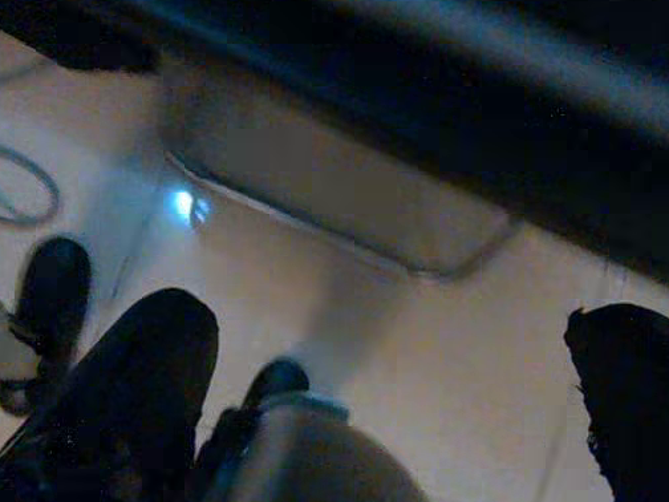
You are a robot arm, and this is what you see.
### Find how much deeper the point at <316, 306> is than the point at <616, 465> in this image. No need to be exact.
roughly 517 millimeters

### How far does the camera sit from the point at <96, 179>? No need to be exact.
roughly 587 millimeters

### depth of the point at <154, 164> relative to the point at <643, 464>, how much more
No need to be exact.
roughly 516 millimeters

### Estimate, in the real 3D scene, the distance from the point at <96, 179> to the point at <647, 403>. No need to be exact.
roughly 601 millimeters

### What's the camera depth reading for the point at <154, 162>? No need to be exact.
roughly 590 millimeters

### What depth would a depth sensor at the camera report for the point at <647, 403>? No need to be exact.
roughly 76 millimeters

